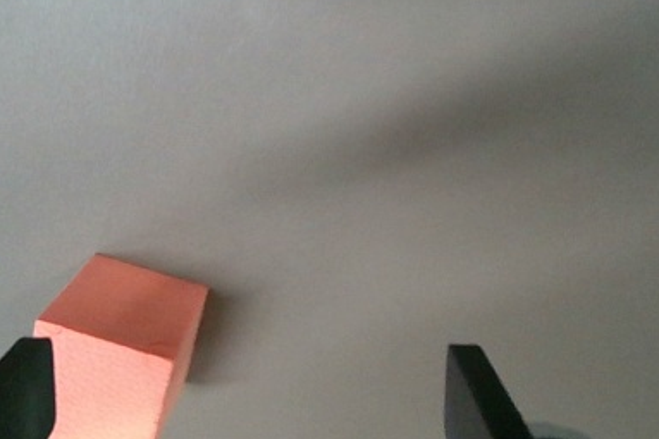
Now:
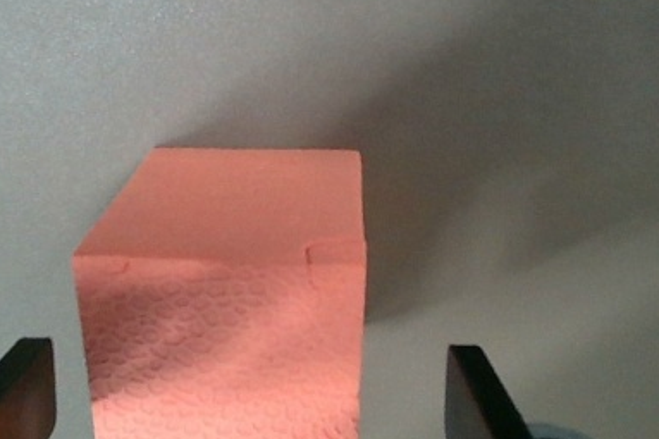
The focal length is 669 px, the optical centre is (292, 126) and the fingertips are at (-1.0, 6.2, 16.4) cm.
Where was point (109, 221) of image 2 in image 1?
[59, 300]
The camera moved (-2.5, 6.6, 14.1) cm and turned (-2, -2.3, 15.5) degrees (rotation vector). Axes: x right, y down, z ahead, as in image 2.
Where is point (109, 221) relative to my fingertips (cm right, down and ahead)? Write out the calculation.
Same point in image 1: (59, 300)
Lens distortion: small
Without the rotation = (59, 300) rotated by (2, 2.3, -15.5) degrees = (141, 325)
Disparity in y = 325 − 221 = 104 px
Pixels from centre = 325 − 126 = 199 px
Depth = (focal length × move down − pixels from centre × move ahead) / disparity = (669 × 6.6 − 199 × 14.1) / 104 = (4415.4 − 2805.9) / 104 = 1609.5 / 104 = 15.5 cm
Right of the camera = (x − centre x) × depth / focal length = (109 − 292) × 15.5 / 669 = -4.2 cm
Down from the camera = (y − centre y) × depth / focal length = (221 − 126) × 15.5 / 669 = 2.2 cm
Offset = (right, down, depth) − fingertips = (-4.2, 2.2, 15.5) − (-1.0, 6.2, 16.4) = (-3.2, -4.0, -0.9) cm
Between the fingers? no
